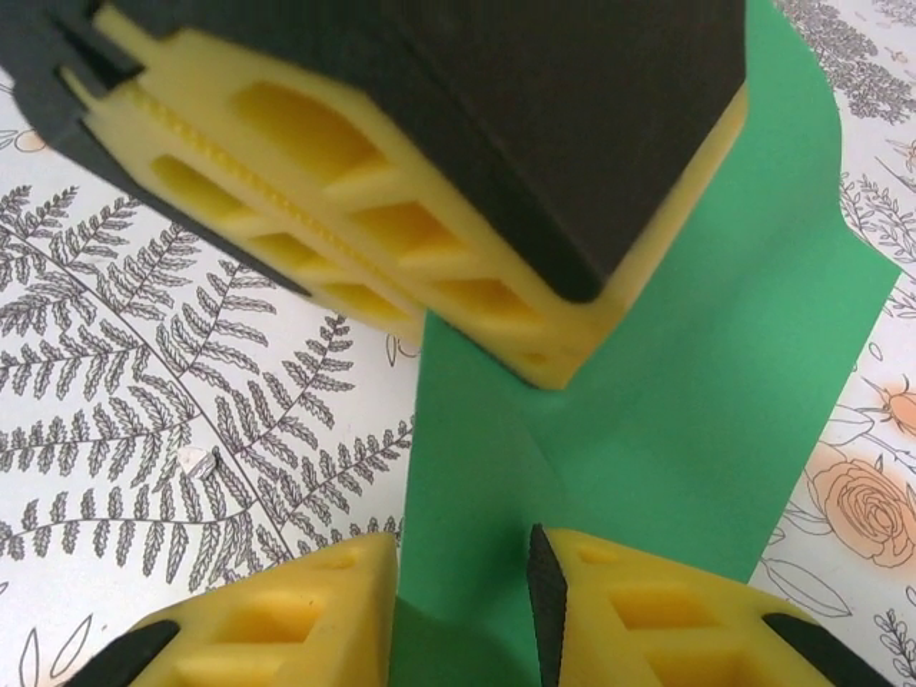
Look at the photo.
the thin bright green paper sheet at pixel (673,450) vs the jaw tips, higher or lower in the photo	higher
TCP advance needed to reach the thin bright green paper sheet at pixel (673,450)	1.7 inches
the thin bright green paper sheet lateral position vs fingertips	right 2.0 inches
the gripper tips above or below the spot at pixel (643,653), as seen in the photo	above
